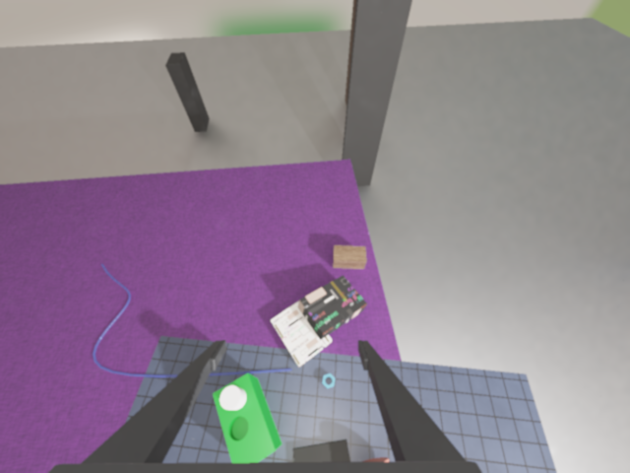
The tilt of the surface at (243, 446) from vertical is 90 deg.
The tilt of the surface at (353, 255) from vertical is 88 deg.
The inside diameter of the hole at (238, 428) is 2.7 cm.
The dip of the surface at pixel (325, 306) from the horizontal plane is 12 deg.
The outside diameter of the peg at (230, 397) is 2.7 cm.
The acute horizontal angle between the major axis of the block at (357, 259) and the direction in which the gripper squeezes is 3 deg.
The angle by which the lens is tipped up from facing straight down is 34 deg.
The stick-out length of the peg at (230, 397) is 3.1 cm.
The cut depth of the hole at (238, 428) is 1.9 cm.
